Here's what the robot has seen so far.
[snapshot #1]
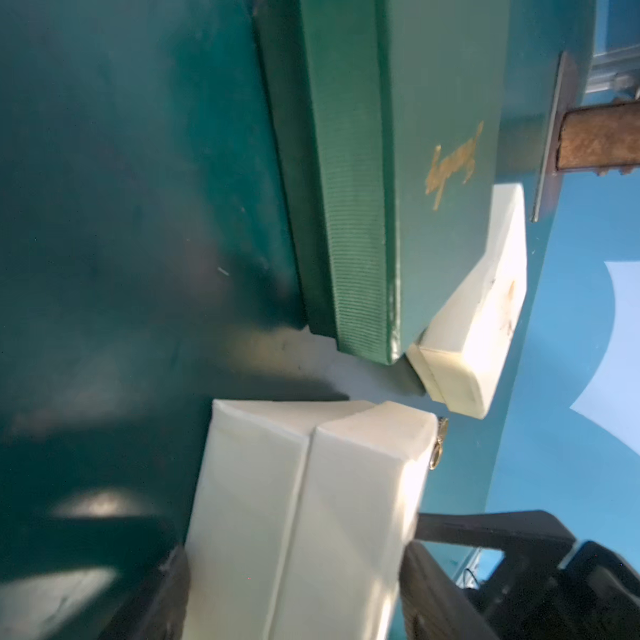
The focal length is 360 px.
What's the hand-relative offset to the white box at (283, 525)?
Left 0.003 metres, up 0.016 metres and back 0.008 metres.

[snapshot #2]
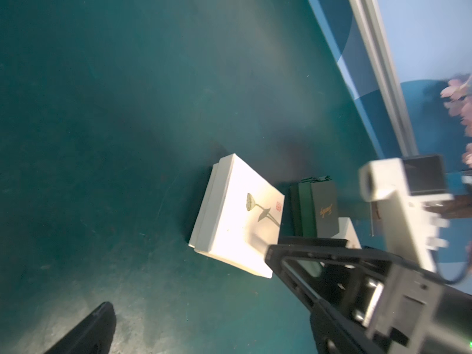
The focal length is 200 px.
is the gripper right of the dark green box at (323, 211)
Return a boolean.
False

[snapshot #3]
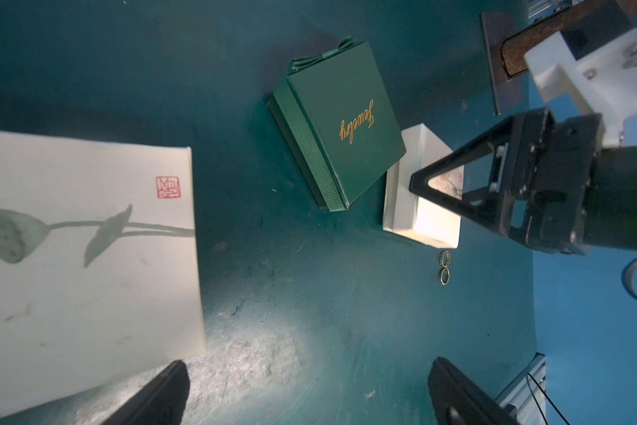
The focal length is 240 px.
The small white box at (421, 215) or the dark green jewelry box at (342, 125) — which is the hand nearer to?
The dark green jewelry box.

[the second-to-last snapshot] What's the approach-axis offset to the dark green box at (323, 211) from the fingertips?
About 0.175 metres.

